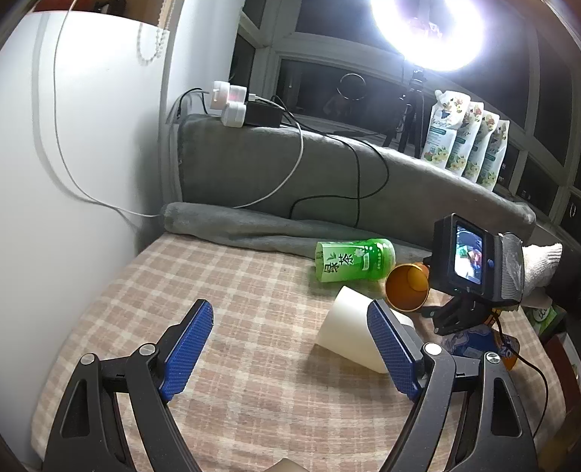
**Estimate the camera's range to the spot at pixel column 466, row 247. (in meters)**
About 0.201 meters.

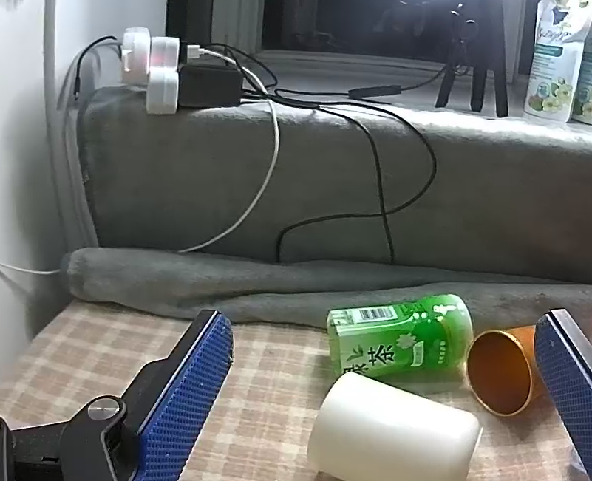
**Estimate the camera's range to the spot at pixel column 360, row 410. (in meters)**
About 0.256 meters.

